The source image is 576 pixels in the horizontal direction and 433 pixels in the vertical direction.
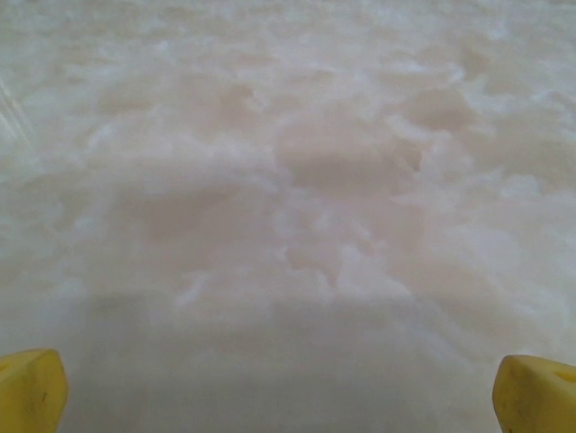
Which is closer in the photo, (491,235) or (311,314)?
(311,314)

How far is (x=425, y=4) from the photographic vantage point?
1.023 ft

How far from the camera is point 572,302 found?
165 millimetres

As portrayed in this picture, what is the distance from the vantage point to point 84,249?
0.585 feet

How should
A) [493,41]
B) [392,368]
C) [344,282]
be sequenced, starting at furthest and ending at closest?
[493,41] → [344,282] → [392,368]

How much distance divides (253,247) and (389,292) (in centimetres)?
5.7

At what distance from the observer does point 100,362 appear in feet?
0.488

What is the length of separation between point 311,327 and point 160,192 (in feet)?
0.309

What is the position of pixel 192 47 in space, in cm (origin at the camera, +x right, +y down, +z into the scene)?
(-6.2, -10.9, 27.5)

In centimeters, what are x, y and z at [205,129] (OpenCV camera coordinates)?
(-4.3, -4.5, 22.5)

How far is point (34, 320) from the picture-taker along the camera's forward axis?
158 millimetres

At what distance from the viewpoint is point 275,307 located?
0.163 meters

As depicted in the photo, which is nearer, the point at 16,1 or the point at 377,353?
the point at 377,353

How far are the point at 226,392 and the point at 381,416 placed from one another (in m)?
0.051

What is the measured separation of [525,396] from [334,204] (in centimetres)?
12.0

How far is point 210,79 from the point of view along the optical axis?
25.3 cm

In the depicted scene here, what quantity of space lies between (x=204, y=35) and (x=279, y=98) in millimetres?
86

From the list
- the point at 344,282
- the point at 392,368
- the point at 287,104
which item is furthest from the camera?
the point at 287,104

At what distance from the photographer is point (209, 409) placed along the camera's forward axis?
0.140 m

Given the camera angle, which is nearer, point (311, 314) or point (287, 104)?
point (311, 314)

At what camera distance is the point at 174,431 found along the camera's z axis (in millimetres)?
135

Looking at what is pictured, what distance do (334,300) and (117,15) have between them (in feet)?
0.862

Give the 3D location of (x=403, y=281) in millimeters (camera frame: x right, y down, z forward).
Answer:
(45, 25, 170)
